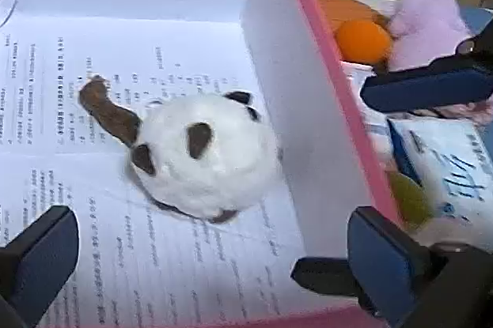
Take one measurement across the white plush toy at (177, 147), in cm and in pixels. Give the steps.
Physical size: about 6.2 cm
Opposite edges: (172, 207), (183, 96)
Size in pixels = sqrt((183 - 172)^2 + (207 - 96)^2) = 112 px
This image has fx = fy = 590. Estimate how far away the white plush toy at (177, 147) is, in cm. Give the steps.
Distance = focal length * physical size / size in pixels = 590 * 6.2 / 112 = 32.7 cm
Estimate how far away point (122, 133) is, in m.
0.37
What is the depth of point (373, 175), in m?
0.27
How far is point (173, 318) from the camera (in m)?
0.31
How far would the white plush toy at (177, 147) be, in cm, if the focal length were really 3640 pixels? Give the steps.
Distance = focal length * physical size / size in pixels = 3640 * 6.2 / 112 = 201.5 cm
